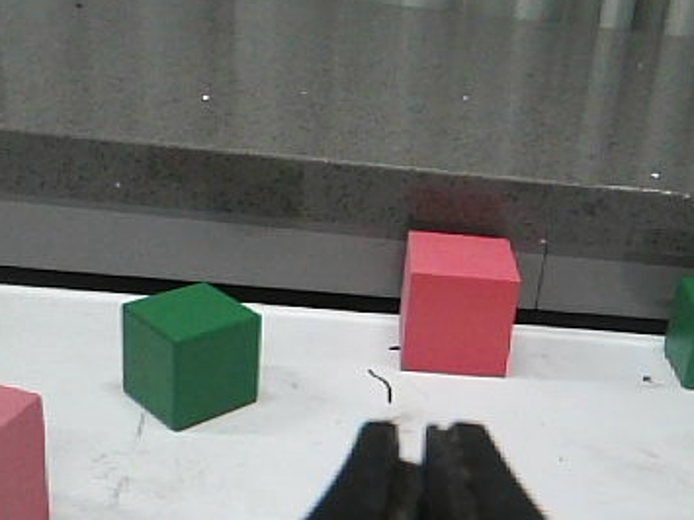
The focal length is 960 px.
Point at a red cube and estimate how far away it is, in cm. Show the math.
Location: (460, 288)
Endpoints: (453, 372), (465, 237)
Size in pixels = √((465 − 453)² + (372 − 237)²) = 136 px
True size ≈ 7.7 cm
Depth = focal length × true size ÷ size in pixels = 960 × 7.7 ÷ 136 = 54.4 cm
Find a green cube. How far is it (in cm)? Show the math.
Location: (190, 337)
Endpoints: (189, 286), (193, 423)
Size in pixels = √((193 − 189)² + (423 − 286)²) = 137 px
True size ≈ 6.8 cm
Depth = focal length × true size ÷ size in pixels = 960 × 6.8 ÷ 137 = 47.6 cm
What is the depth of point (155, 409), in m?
0.462
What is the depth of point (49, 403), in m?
0.466
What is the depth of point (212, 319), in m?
0.456
